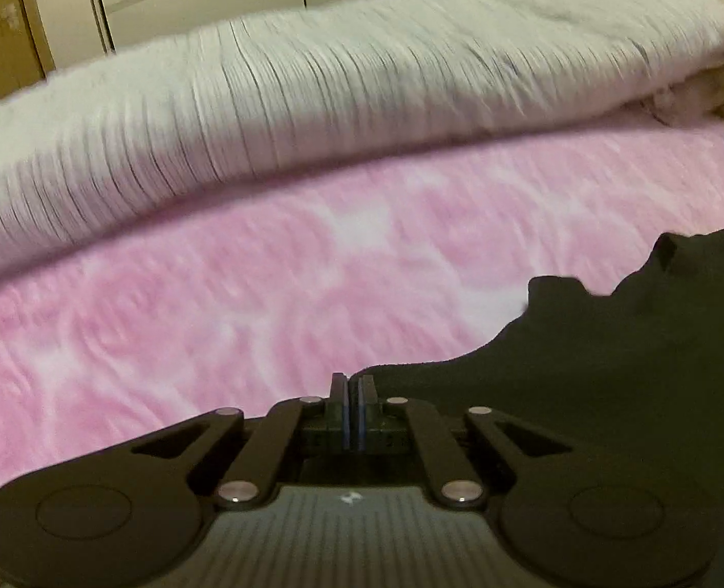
The camera's distance to pixel (439, 161) comes out to 33.5 cm.
The camera is separated from pixel (158, 231) by 29.8 cm.
Relative to the camera, pixel (165, 409) sits at a depth of 19.7 cm.
The 3D distance between pixel (223, 269) and pixel (165, 409) comes to 11.1 cm.
Measured from the camera, pixel (589, 248) is 26.1 cm away.
The z-distance from the camera to pixel (376, 90) is 29.7 cm.
